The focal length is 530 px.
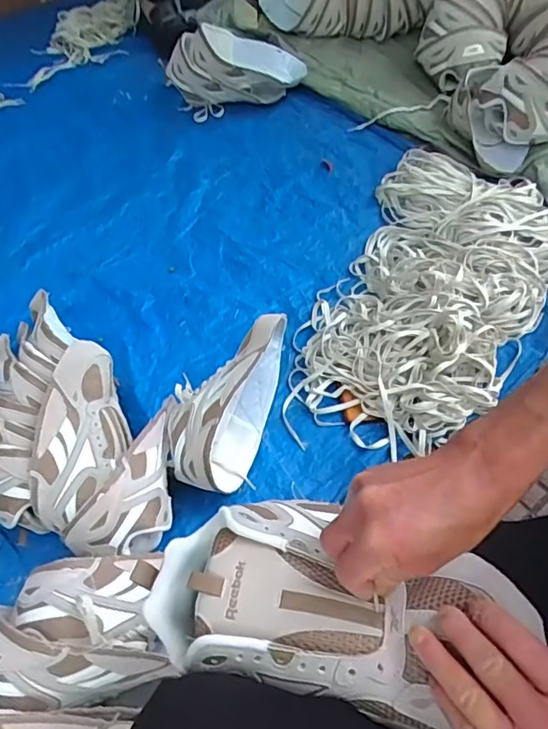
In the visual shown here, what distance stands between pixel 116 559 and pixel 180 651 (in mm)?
246

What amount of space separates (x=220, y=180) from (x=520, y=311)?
2.118 feet

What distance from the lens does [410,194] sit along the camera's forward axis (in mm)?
1010

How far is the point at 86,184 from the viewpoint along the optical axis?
112.2 cm

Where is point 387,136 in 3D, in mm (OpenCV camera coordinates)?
(246, -493, 1160)

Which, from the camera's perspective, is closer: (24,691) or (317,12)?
(24,691)

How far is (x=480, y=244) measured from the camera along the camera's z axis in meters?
0.891

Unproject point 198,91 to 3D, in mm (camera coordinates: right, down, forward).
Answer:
(-168, -604, 1184)

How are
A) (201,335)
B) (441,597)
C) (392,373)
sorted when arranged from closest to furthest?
(441,597)
(392,373)
(201,335)

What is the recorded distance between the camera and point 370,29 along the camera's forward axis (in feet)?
4.394

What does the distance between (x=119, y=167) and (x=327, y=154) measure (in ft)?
1.474

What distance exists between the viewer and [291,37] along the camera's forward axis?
4.244 feet

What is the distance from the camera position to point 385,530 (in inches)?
11.09

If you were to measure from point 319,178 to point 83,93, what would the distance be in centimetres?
65.7

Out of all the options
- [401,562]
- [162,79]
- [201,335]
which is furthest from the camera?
[162,79]

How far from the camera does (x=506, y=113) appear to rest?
1.031 meters

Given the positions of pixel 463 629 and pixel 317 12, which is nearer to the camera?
pixel 463 629

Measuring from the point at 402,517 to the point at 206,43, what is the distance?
3.840 ft

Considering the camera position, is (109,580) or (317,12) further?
(317,12)

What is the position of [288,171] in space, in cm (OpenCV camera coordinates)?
(3.1, -40.7, 112.8)

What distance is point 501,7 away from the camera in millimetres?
1146

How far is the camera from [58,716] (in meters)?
0.506

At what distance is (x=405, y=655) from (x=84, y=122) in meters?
1.292
